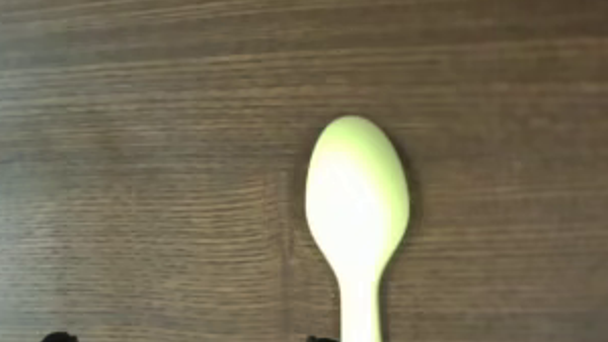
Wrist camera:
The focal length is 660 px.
**Question:** What's the camera depth reading for pixel <203, 219>, in cm? No need to be exact.
**Answer:** 24 centimetres from the camera.

**Question:** In three-dimensional space, how far apart are pixel <392, 15> and pixel <359, 166>, in cm? No need to be exact.
**Answer:** Roughly 6 centimetres.

**Question:** I'd like the distance from the camera to pixel <359, 166>. Measure in cm. No need to be exact.
**Answer:** It's roughly 23 centimetres from the lens.

**Question:** I want to know how far pixel <475, 243> is from pixel <392, 278>. Measure in cm. No need to be exact.
**Answer:** Around 3 centimetres.

**Question:** depth from camera for pixel <475, 243>
Measure in cm. No need to be exact.
**Answer:** 23 centimetres or so.

**Question:** Work out how far pixel <382, 142> is from the camera's viewpoint. Measure in cm. No need to be exact.
**Answer:** 23 centimetres from the camera.

**Question:** From this vantage point, how far off is pixel <392, 15>, in cm? No need to be exact.
**Answer:** Approximately 24 centimetres.

**Question:** Compute the depth of pixel <191, 98> in camera coordinates. Measure in cm. No need to be exact.
**Answer:** Its depth is about 24 centimetres.

